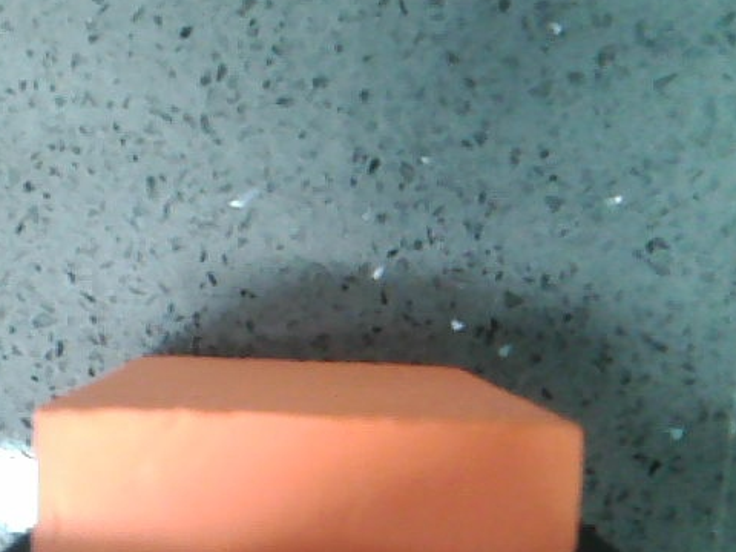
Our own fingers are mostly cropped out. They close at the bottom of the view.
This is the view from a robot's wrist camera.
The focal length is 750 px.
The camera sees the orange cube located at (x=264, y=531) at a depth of 78 millimetres.
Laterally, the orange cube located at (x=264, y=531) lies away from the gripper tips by 6 millimetres to the left.
